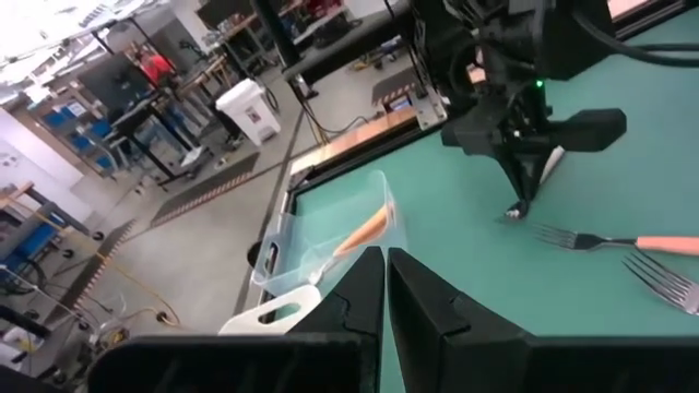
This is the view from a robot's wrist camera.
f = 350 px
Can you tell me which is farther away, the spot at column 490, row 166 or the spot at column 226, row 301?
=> spot at column 226, row 301
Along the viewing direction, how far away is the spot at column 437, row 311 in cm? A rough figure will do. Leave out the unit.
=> 7
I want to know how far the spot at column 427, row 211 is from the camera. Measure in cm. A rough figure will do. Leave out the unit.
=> 49
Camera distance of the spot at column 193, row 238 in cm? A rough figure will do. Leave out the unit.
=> 297
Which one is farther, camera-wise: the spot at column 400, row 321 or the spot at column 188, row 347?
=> spot at column 400, row 321
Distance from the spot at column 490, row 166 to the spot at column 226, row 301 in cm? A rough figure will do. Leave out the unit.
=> 198
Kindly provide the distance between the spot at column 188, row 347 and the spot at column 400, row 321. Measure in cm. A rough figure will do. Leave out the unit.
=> 6
